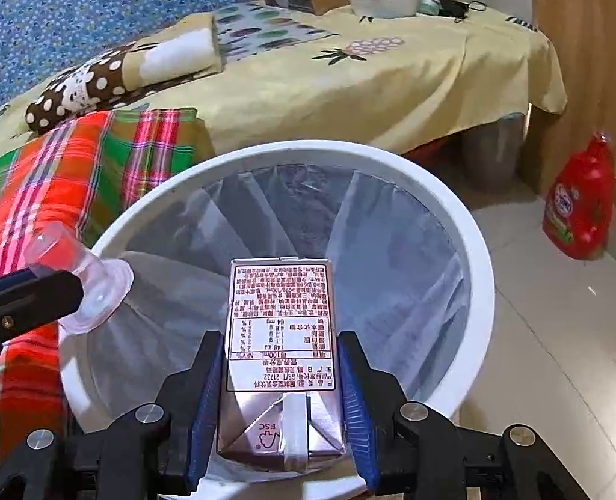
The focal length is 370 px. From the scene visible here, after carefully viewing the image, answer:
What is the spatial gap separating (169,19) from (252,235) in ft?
4.328

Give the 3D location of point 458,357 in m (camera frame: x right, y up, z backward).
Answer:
(0.063, -0.044, -0.140)

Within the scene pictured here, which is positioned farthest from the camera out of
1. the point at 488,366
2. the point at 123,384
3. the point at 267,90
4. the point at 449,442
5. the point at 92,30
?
the point at 92,30

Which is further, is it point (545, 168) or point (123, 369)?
point (545, 168)

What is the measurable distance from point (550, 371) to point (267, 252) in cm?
63.1

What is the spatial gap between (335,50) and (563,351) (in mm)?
771

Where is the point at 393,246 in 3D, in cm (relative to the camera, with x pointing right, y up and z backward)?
(6.2, 0.3, -26.6)

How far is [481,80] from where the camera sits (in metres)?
0.621

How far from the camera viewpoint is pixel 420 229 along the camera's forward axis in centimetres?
23.4

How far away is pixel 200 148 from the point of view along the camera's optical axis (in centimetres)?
52.6

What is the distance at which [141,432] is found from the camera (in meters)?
0.068

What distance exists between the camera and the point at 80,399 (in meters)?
0.147

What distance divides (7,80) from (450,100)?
1551 mm

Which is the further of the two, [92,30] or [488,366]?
[92,30]

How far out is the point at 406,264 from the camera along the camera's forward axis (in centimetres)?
25.7

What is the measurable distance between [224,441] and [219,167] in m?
0.219

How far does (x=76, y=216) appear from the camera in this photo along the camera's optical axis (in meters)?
0.285

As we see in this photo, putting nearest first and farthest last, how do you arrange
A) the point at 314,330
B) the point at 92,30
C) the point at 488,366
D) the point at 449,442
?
the point at 449,442 → the point at 314,330 → the point at 488,366 → the point at 92,30

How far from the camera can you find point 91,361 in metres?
0.175

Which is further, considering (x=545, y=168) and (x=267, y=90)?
(x=545, y=168)

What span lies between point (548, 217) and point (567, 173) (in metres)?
0.135

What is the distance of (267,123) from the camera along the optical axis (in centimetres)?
56.1

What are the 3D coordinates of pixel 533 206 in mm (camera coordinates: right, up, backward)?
(629, 120, -889)
